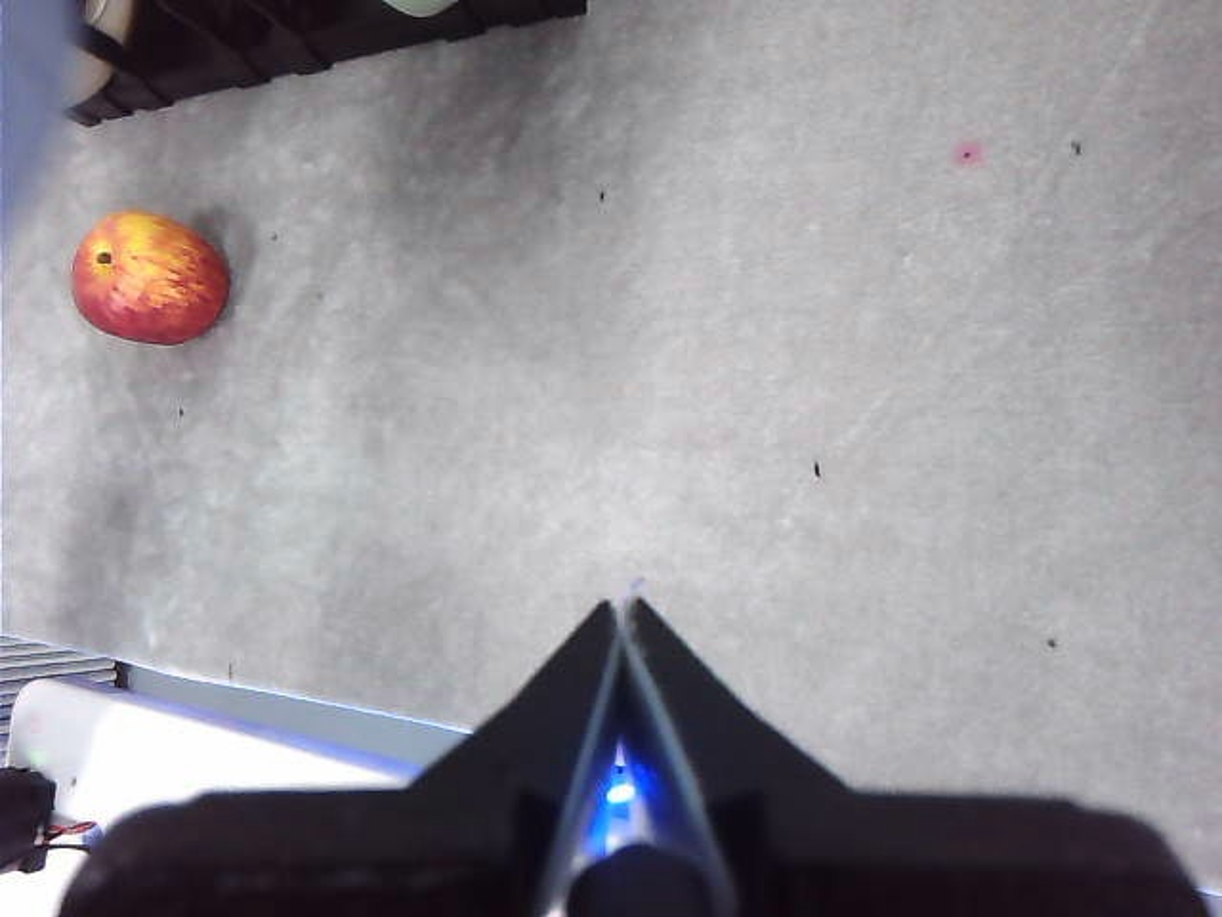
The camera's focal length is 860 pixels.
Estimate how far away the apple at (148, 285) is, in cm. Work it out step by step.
Actual size ≈ 7.2 cm
Opposite edges: (130, 341), (171, 218)
Size in the image = √((171 − 130)² + (341 − 218)²) = 130 px
Distance from the camera = focal length × actual size ÷ size in the image = 860 × 7.2 ÷ 130 = 47.6 cm
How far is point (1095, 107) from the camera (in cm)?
31.5
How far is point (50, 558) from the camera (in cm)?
57.3
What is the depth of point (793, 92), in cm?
36.8
